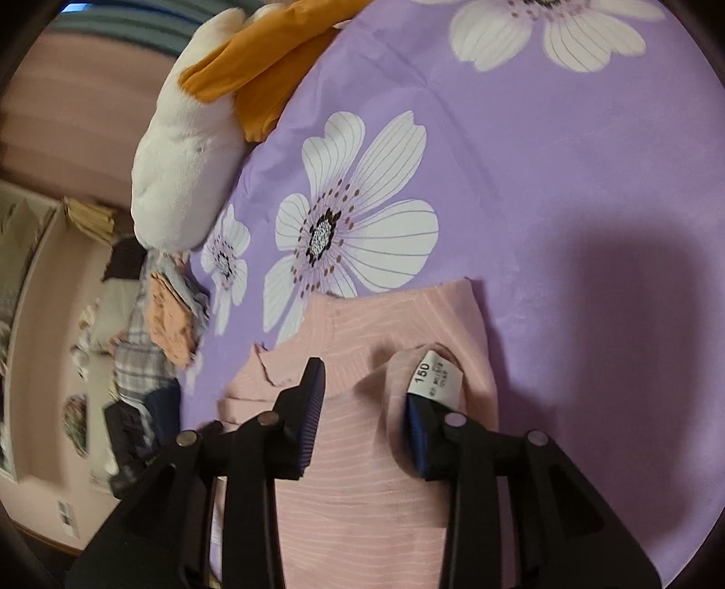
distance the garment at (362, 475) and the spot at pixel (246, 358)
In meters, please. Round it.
0.24 m.
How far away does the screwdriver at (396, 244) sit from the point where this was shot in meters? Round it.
No screwdriver in view.
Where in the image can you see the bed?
(529, 181)
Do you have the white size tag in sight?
Yes.
